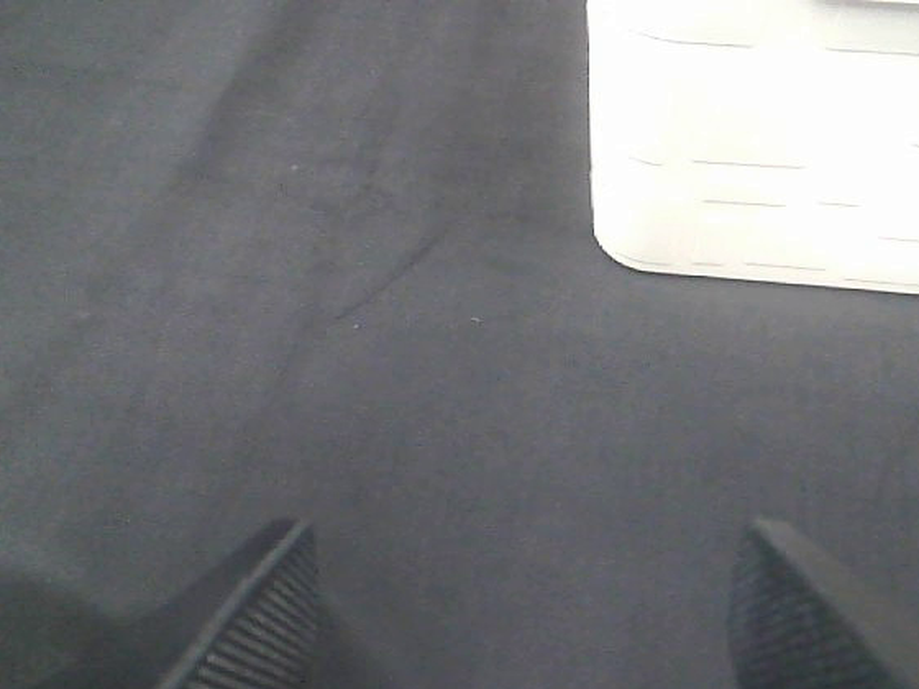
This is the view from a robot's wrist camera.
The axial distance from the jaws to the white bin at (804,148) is 235 millimeters.
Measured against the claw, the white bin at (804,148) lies right.
